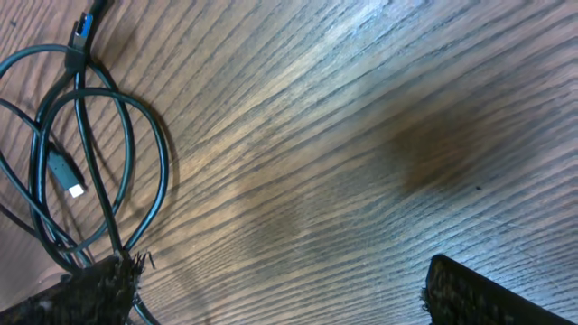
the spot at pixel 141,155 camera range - 18cm
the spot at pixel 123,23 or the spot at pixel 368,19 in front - the spot at pixel 368,19
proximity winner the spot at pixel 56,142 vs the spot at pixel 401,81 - the spot at pixel 401,81
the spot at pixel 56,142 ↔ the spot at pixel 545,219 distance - 28cm
